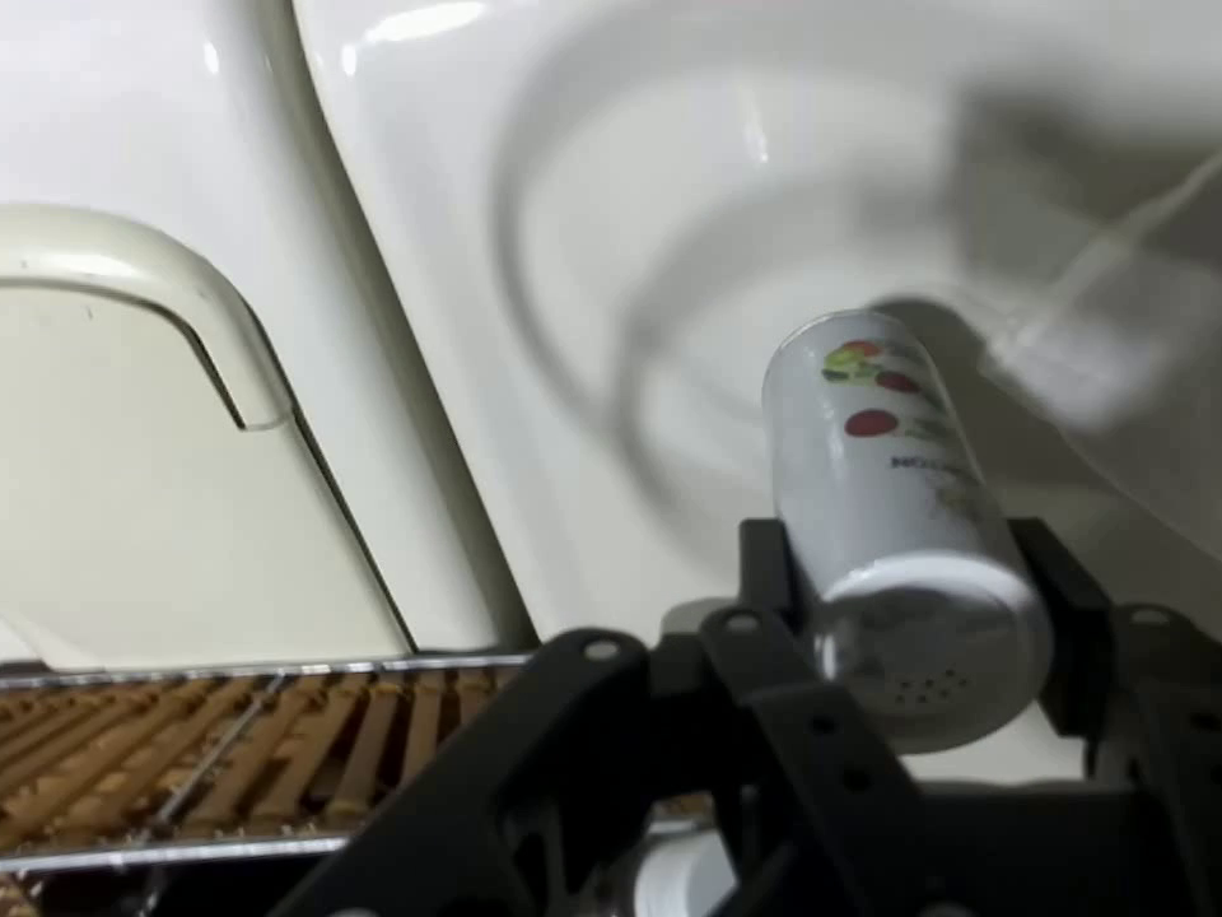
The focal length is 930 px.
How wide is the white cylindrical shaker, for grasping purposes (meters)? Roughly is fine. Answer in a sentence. It's about 0.04 meters across.
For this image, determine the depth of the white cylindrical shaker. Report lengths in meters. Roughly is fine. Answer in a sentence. I'd estimate 0.16 meters.
